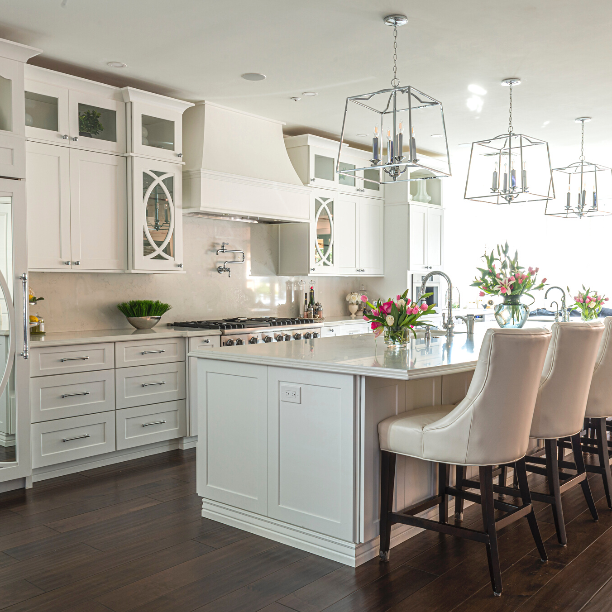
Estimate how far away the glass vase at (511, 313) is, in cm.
425.0
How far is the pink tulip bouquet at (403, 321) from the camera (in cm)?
318.2
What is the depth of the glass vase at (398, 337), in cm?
322.9
